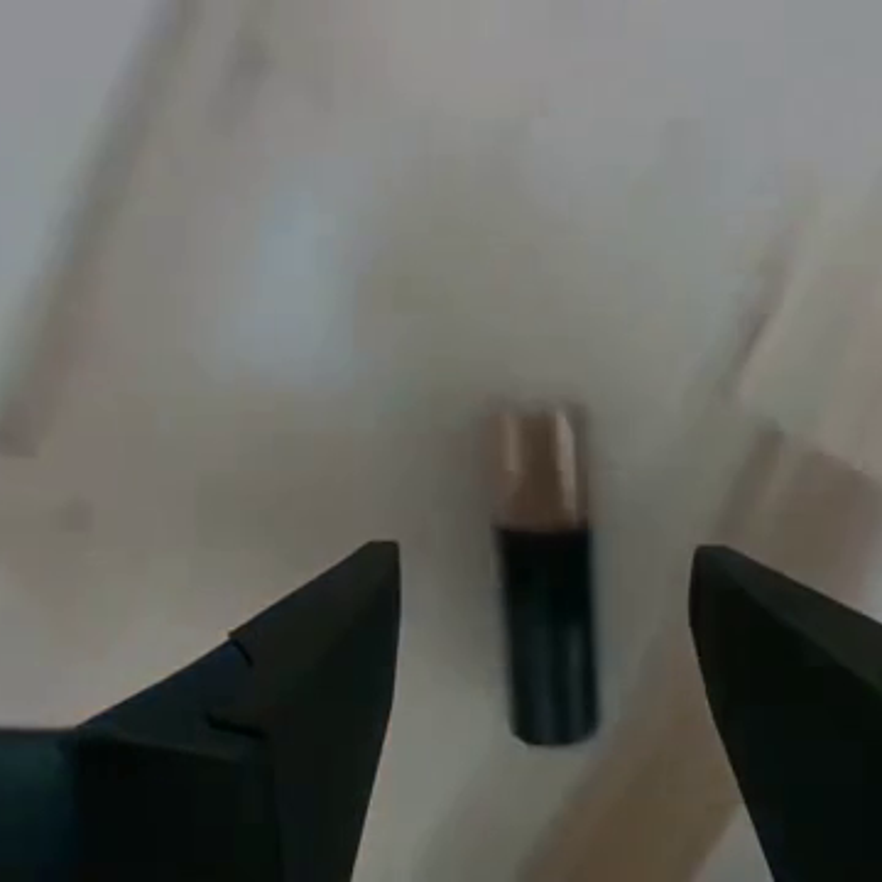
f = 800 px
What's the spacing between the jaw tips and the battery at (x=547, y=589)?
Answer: 0.5 in.
